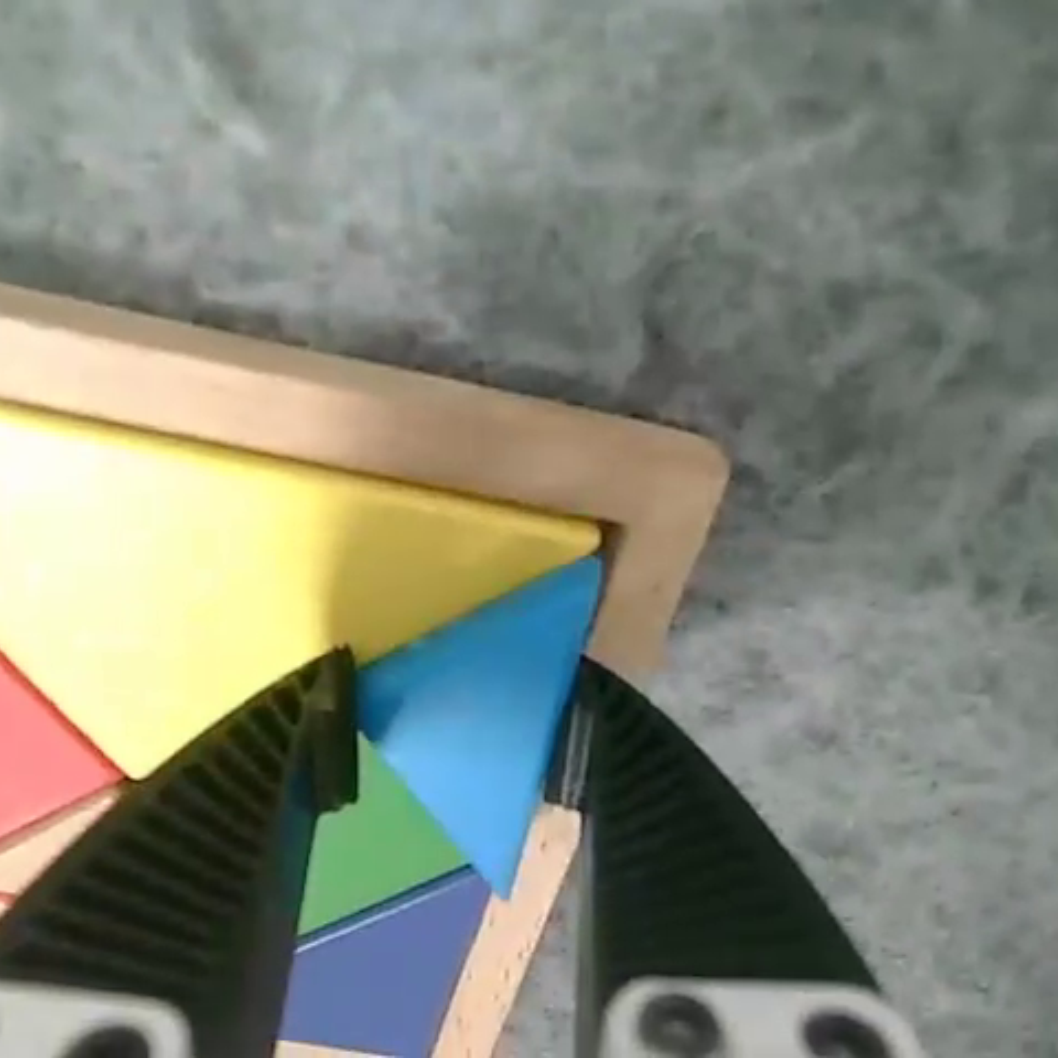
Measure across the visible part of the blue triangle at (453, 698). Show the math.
Actual size ≈ 2.5 cm
Endpoints: (360, 671), (557, 728)
Size in pixels = √((557 − 360)² + (728 − 671)²) = 205 px
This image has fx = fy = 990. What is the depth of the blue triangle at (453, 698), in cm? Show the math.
Distance from the camera = focal length × actual size ÷ size in pixels = 990 × 2.5 ÷ 205 = 12.1 cm
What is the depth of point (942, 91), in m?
0.102
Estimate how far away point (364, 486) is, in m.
0.114
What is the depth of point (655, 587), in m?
0.120
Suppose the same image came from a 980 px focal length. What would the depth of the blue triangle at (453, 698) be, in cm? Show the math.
Distance from the camera = focal length × actual size ÷ size in pixels = 980 × 2.5 ÷ 205 = 12.0 cm
